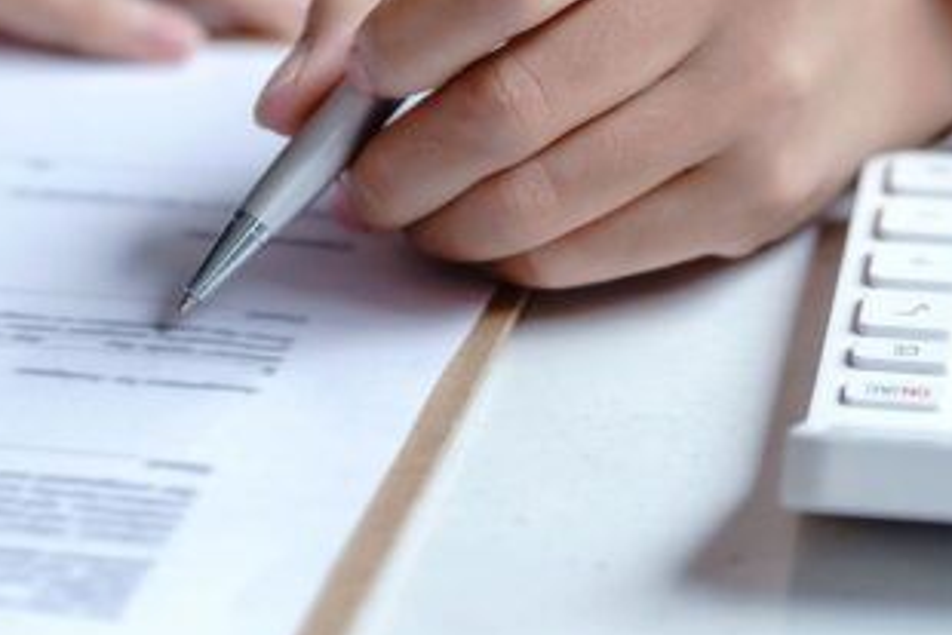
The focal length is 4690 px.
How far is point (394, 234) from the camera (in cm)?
72.8
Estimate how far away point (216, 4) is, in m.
0.823
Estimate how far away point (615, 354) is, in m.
0.702
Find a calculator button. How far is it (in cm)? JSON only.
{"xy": [898, 354], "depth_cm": 66.6}
